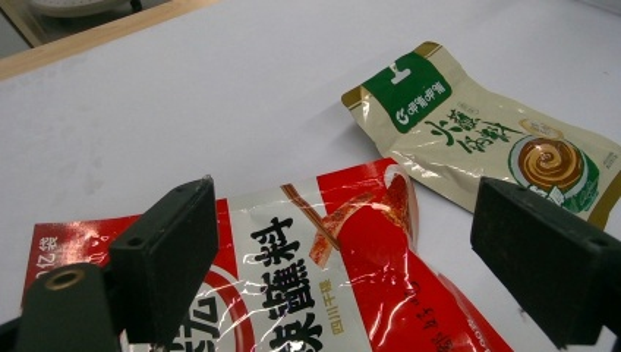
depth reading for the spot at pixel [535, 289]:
7 centimeters
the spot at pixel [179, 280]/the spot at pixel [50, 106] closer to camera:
The spot at pixel [179, 280]
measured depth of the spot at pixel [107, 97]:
28 centimeters
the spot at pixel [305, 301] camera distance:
16 centimeters
